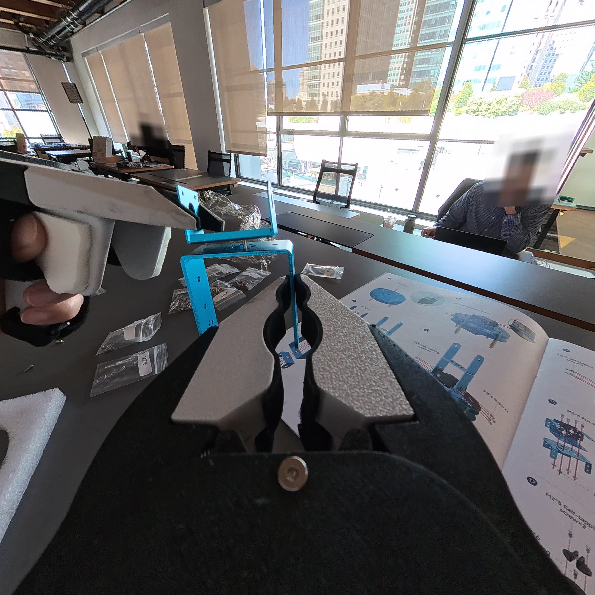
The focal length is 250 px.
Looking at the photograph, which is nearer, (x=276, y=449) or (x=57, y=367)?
(x=276, y=449)

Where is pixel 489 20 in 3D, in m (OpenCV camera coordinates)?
(1.706, -2.467, 2.237)

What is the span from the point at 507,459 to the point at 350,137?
404.6 cm

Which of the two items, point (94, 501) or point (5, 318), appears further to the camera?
point (5, 318)

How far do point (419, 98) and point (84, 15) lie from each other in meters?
6.31

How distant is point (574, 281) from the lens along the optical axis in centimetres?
39.3

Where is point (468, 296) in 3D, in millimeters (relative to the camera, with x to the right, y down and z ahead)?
(223, -2, 327)

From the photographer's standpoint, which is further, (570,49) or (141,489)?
(570,49)

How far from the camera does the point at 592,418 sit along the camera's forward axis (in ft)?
0.66

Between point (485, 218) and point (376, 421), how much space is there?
206.6 centimetres

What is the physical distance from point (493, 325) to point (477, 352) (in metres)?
0.06

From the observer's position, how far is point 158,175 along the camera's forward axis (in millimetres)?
3082

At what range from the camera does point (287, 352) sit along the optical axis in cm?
26.0

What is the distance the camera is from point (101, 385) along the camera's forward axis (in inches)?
8.82

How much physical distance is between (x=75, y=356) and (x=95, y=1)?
23.234 ft

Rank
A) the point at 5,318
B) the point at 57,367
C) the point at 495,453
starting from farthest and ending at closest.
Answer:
the point at 57,367, the point at 495,453, the point at 5,318

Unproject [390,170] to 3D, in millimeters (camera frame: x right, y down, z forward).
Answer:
(1226, -1674, 3293)

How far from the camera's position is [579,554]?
13.7cm

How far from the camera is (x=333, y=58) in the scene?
314.3 centimetres

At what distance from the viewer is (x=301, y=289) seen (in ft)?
0.39

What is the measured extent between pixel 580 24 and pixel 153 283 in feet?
11.76

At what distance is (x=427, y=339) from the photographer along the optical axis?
0.26 meters

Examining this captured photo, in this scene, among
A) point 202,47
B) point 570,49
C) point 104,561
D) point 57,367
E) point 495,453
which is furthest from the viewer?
point 202,47
